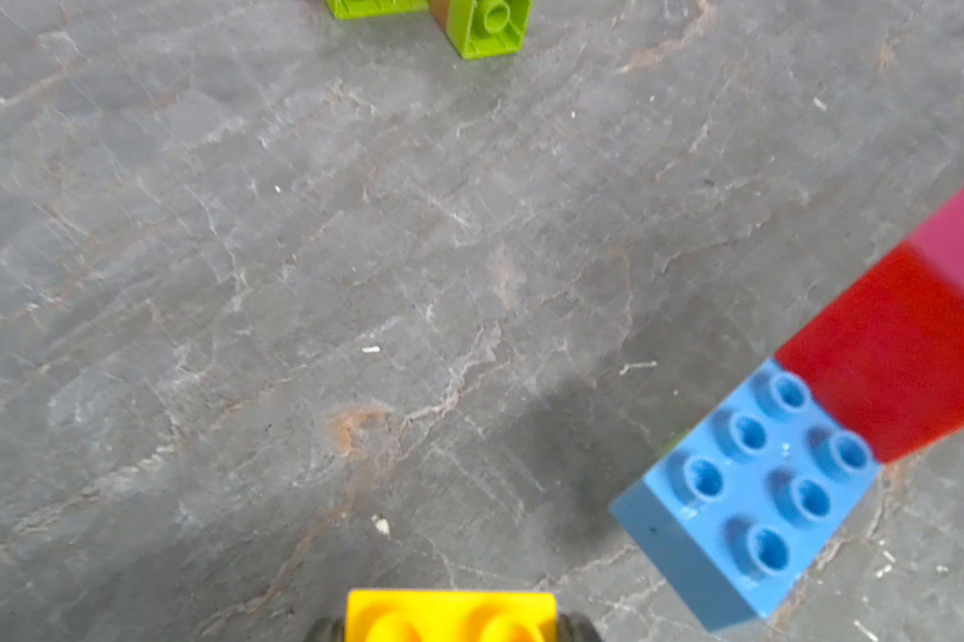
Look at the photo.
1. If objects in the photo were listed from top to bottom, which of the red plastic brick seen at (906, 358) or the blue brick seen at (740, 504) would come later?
the blue brick
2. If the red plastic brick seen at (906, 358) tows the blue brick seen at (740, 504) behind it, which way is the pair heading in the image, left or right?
right
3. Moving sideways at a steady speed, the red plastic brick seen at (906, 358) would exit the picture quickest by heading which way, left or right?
right
